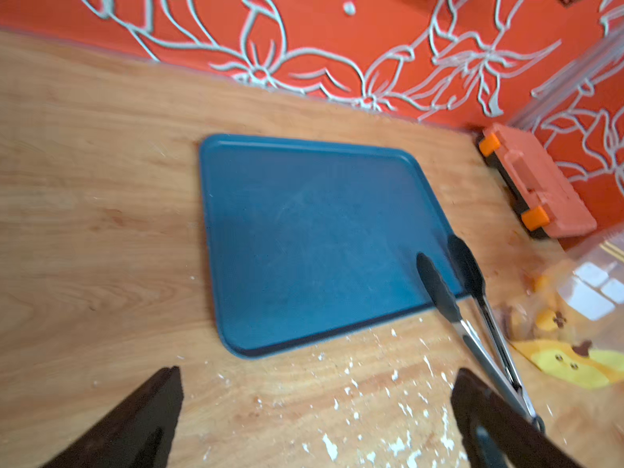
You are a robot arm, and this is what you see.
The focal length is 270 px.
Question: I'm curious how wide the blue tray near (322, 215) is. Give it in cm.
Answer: 27.0 centimetres

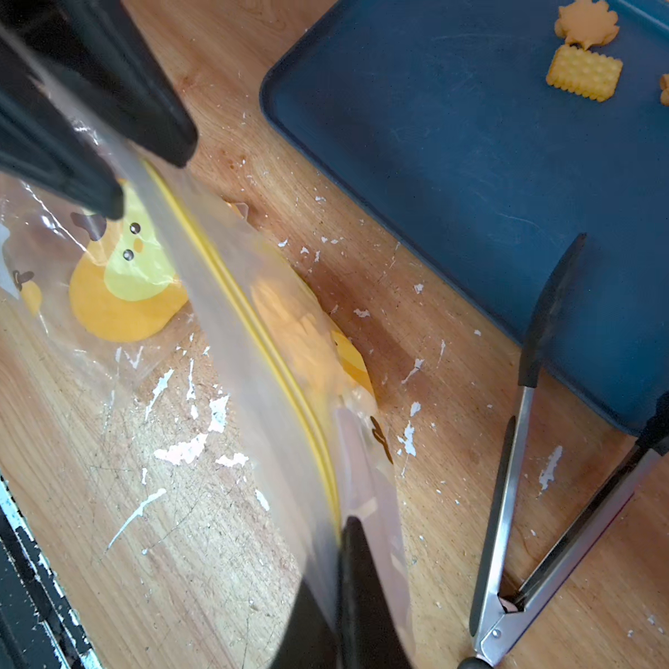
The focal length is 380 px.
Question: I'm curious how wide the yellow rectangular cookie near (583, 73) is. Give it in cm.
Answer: 3.3 centimetres

